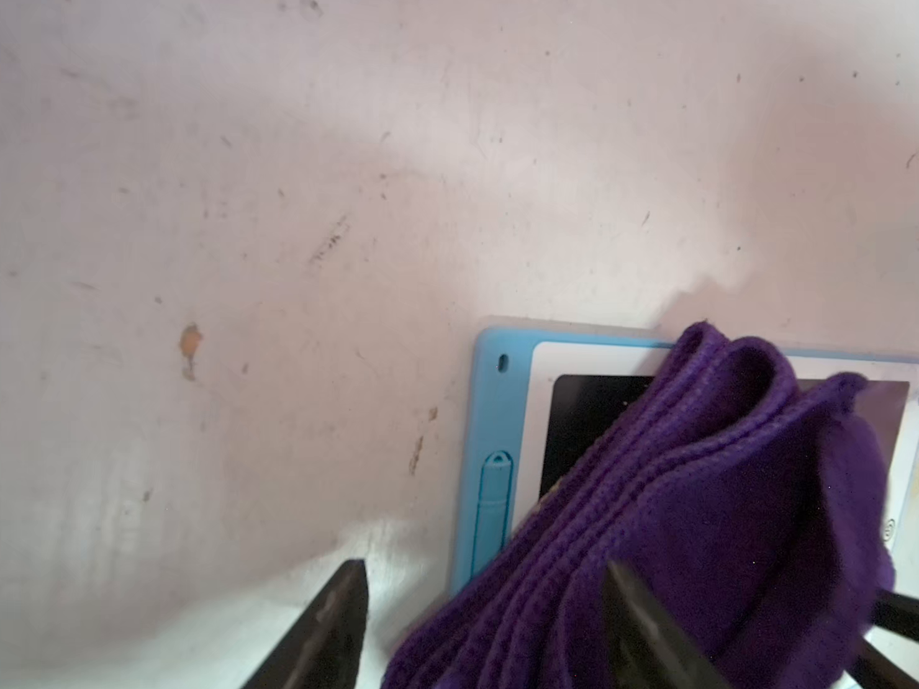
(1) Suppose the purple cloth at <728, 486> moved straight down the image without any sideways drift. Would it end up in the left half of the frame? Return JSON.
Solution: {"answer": "no"}
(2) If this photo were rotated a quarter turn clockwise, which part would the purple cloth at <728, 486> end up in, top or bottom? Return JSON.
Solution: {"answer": "bottom"}
